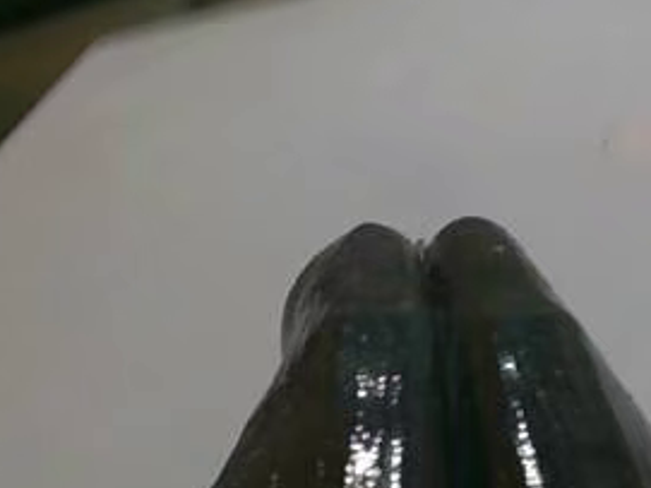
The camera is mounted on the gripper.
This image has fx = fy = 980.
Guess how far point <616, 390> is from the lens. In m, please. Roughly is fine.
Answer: About 0.07 m
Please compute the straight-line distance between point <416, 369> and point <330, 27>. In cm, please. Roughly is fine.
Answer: About 78 cm
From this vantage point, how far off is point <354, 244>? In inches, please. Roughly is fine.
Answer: About 4 in
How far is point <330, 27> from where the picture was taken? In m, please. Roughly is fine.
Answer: About 0.83 m
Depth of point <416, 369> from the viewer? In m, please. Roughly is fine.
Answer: About 0.07 m
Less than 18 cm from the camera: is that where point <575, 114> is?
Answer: No
